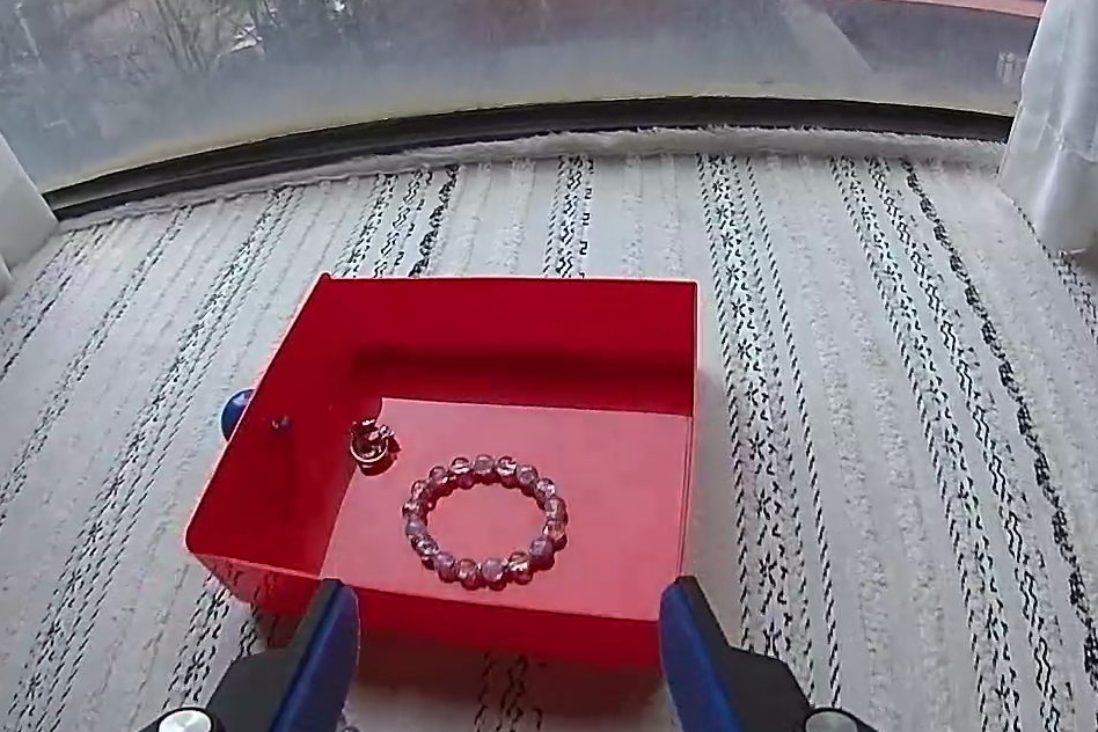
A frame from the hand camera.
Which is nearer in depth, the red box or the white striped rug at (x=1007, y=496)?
The white striped rug sits closer.
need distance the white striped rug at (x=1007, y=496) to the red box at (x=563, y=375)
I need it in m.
The distance is about 0.244m.
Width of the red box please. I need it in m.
About 0.216m, judging by the image.
